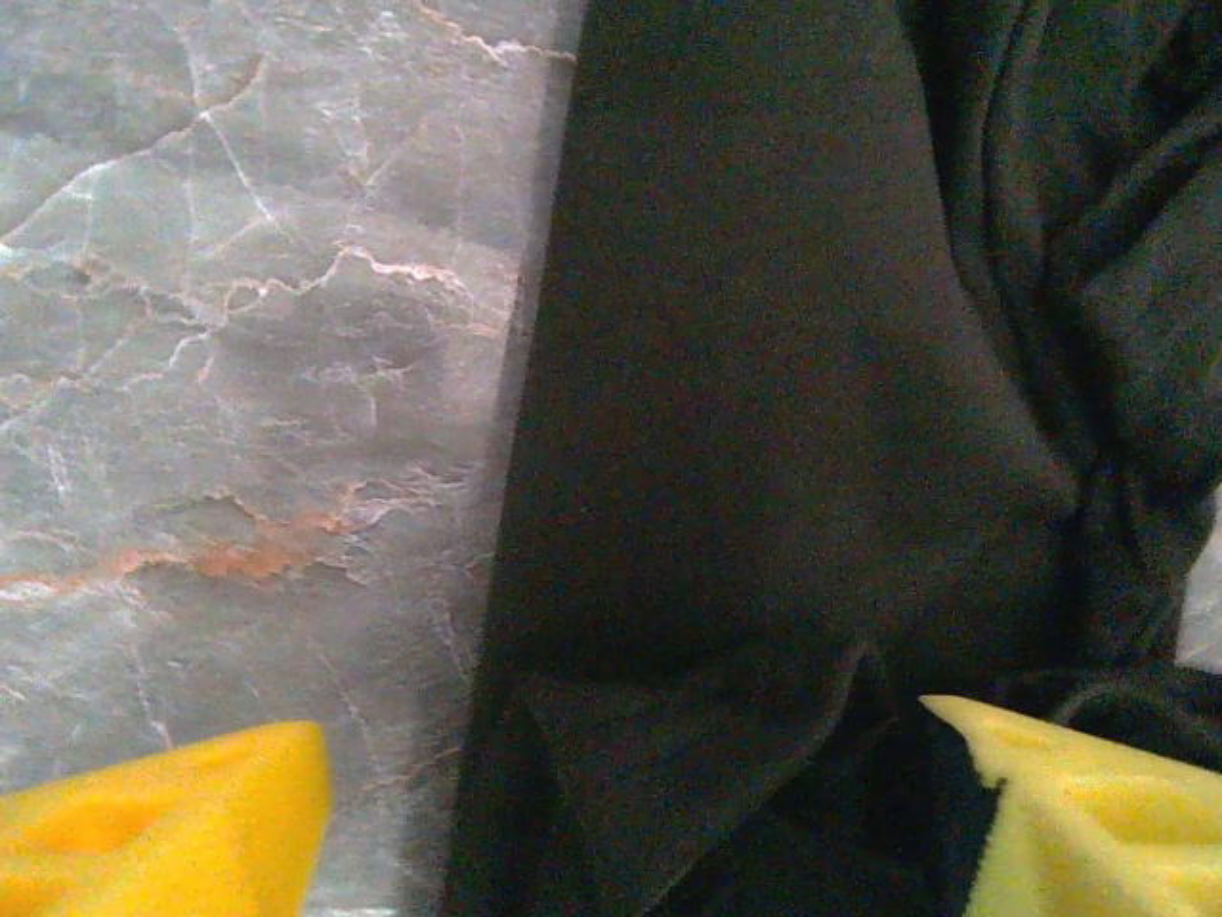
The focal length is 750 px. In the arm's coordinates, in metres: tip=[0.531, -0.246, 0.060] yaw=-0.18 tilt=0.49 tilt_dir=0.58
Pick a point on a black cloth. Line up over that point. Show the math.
Black cloth: at (867, 444)
Going straight down, the gripper lands at: (596, 719)
Gap right in the picture ≈ 0.052 m
Gap up in the picture ≈ 0.033 m
Picture right, in the arm's axes = (cos(yaw), sin(yaw)) = (cos(-0.18), sin(-0.18)) = (0.984, -0.179)
Picture up, in the arm's axes = (-sin(yaw), cos(yaw)) = (0.179, 0.984)
Move = gap right × picture right + gap up × picture up = 0.052 × (0.984, -0.179) + 0.033 × (0.179, 0.984) = (0.057, 0.023) m
Goal = tip + move = (0.531, -0.246) + (0.057, 0.023) = (0.588, -0.223) m
Distance to move = √(0.057² + 0.023²) = 0.061 m
Lined up before the move (within 0.02 m)? 0.061 ≥ 0.02, so no
